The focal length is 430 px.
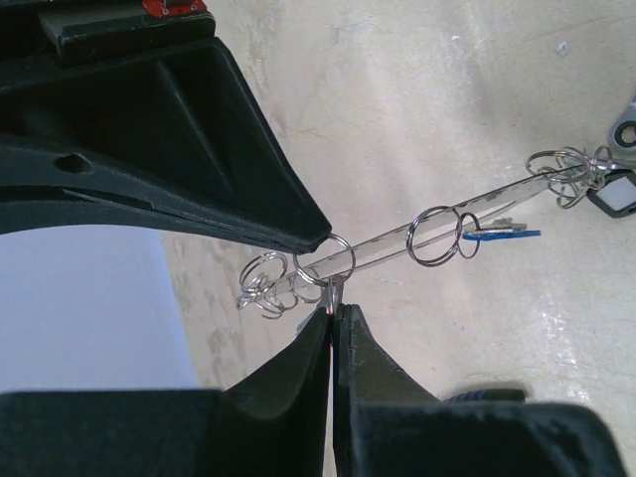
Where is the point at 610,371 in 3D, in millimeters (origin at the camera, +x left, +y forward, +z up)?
(-170, 229, -77)

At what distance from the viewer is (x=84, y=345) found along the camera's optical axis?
632mm

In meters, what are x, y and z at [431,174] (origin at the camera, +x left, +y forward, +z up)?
(-0.083, 0.302, 0.046)

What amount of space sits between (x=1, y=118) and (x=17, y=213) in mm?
31

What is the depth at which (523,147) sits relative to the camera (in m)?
0.250

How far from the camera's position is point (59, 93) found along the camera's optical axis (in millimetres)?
131

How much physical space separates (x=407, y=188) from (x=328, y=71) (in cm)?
12.8

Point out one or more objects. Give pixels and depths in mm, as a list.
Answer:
- black fob [622,194]: 208 mm
- blue-headed key [503,236]: 265 mm

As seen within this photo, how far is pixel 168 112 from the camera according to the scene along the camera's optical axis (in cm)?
14.9

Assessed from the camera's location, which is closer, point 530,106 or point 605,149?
point 605,149

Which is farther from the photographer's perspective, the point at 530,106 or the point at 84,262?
the point at 84,262

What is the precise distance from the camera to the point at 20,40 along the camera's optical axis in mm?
134

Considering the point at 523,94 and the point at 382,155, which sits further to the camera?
the point at 382,155

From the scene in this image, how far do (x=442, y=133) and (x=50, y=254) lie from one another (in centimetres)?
57.6

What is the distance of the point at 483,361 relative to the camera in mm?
292

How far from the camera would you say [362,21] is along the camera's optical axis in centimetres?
33.0

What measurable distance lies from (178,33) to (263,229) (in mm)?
70

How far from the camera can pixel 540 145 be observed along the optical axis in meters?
0.243
